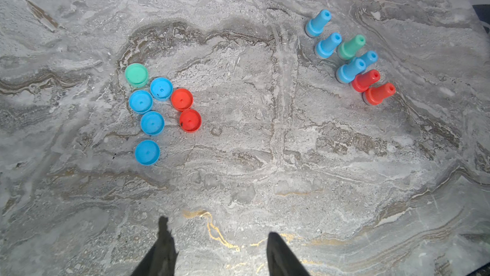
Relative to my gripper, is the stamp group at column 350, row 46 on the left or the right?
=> Right.
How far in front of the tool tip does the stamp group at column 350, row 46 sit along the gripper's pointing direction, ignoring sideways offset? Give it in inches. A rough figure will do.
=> 10 inches.
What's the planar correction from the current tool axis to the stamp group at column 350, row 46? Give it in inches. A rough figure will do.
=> 8 inches to the right, then 2 inches up.
